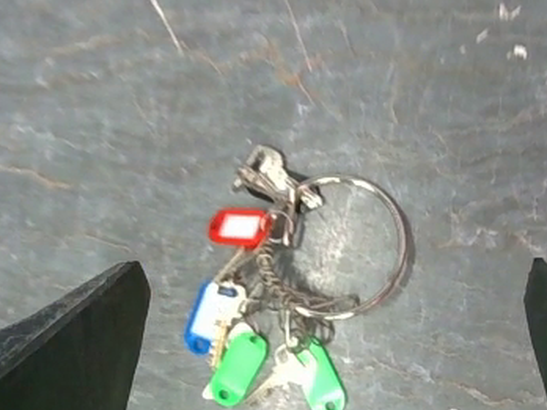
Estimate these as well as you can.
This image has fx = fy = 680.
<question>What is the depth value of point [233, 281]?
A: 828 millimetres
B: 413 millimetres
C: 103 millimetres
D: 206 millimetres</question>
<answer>B</answer>
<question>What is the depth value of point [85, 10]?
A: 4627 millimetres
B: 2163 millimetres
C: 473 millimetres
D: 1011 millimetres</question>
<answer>C</answer>
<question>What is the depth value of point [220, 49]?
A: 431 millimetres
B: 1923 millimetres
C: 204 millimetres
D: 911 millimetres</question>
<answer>A</answer>
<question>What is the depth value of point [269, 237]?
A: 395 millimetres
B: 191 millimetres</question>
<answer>A</answer>
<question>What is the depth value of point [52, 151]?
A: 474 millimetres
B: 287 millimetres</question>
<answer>A</answer>
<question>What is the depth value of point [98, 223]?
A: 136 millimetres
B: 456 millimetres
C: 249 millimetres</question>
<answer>B</answer>
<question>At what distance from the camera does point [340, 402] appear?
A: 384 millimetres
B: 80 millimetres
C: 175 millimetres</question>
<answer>A</answer>
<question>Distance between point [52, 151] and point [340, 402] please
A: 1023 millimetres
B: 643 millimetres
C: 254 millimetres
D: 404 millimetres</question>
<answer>C</answer>
